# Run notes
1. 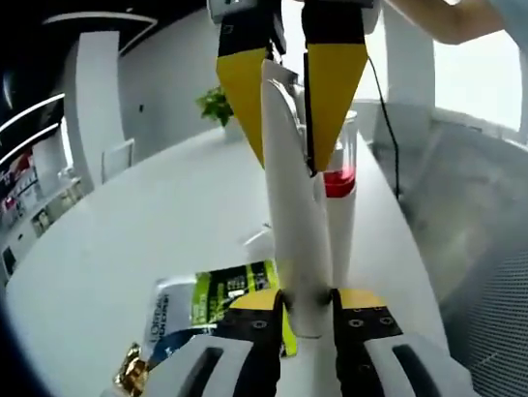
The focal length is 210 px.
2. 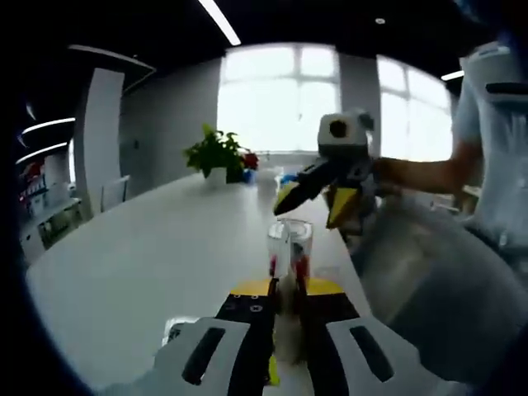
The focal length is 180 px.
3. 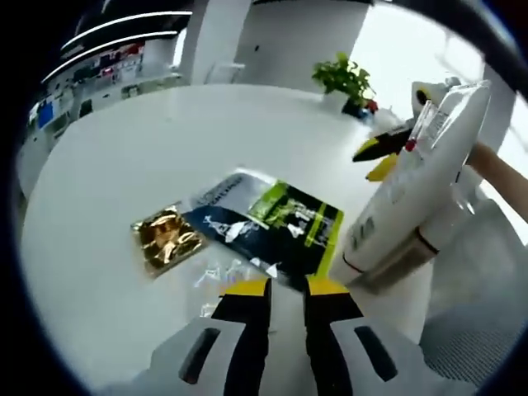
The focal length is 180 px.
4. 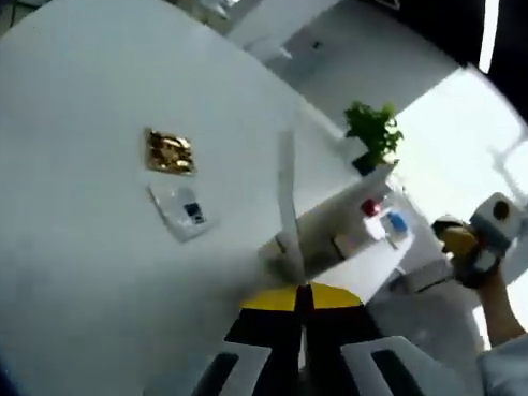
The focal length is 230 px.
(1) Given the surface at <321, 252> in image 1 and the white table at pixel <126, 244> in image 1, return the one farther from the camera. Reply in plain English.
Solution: the white table at pixel <126, 244> in image 1
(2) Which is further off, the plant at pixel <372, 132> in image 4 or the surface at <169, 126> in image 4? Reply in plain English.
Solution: Farther: the plant at pixel <372, 132> in image 4
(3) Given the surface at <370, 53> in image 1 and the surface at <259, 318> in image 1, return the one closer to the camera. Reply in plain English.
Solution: The surface at <259, 318> in image 1 is nearer the lens.
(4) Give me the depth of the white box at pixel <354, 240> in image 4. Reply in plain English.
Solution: Estimated at 21.0 centimeters.
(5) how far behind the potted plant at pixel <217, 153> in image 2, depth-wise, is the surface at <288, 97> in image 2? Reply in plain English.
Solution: 111.6 centimeters, approximately.
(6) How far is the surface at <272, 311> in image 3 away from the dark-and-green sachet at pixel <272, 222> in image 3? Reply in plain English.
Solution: Just about 9.1 centimeters.
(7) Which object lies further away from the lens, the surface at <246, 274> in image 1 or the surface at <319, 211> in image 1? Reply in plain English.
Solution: The surface at <246, 274> in image 1 lies farther out.
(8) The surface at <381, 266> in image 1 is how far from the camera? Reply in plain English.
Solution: 19.6 centimeters, roughly.
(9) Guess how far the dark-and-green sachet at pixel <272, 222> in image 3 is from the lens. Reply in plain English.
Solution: 18.0 centimeters.
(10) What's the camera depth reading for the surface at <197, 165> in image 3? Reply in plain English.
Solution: About 22.0 centimeters.
